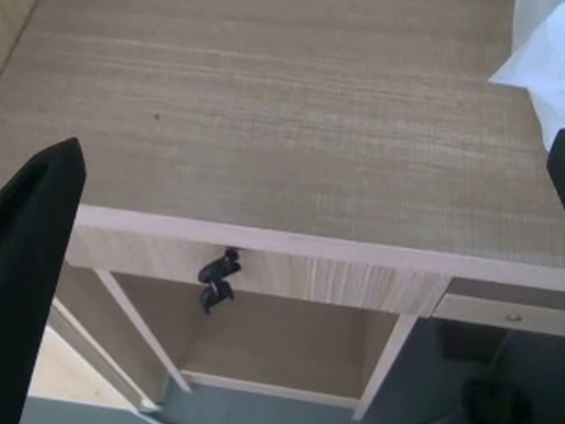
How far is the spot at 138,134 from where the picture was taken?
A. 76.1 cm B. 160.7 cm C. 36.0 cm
C
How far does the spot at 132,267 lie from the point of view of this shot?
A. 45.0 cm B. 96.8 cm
A
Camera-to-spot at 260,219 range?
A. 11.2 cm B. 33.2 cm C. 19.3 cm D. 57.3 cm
B
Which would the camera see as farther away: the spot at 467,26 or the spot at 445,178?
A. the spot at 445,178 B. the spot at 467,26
B
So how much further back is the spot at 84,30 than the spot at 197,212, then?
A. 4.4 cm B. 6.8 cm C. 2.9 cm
B
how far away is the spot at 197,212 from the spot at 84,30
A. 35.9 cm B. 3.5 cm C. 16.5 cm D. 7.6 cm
C
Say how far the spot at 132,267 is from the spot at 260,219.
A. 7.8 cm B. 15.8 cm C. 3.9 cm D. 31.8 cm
B
